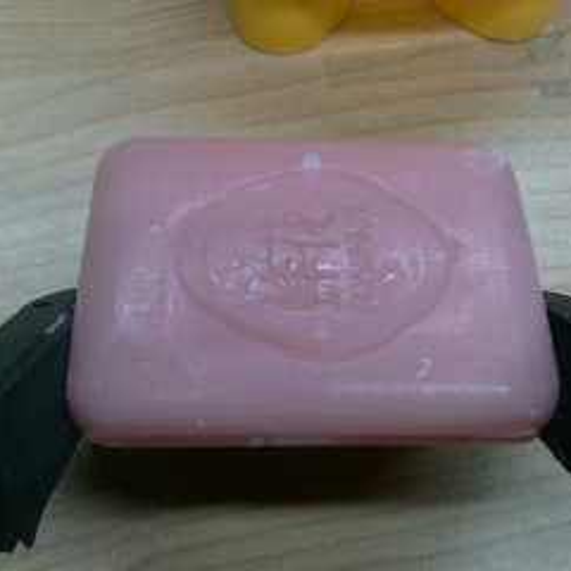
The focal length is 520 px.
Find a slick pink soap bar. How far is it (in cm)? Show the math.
Position in the image: (312, 308)
Endpoints: (79, 292), (538, 292)
Size in the image = 538 - 79 = 459 px
Actual size ≈ 6.8 cm
Distance from the camera = focal length × actual size / size in the image = 520 × 6.8 / 459 = 7.7 cm
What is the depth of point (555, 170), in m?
0.127
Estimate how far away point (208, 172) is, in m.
0.079
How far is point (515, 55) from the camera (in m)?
0.137
